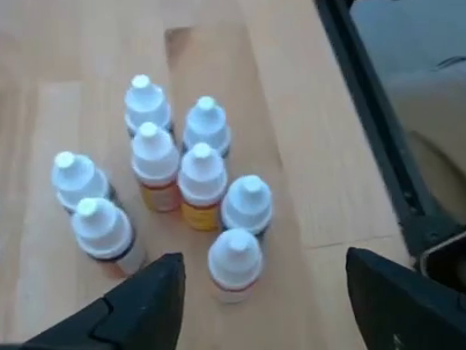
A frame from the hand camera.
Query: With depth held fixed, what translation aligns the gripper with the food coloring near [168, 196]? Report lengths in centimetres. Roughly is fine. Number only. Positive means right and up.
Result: -3, +0
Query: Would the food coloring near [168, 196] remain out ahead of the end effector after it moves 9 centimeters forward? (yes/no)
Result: No
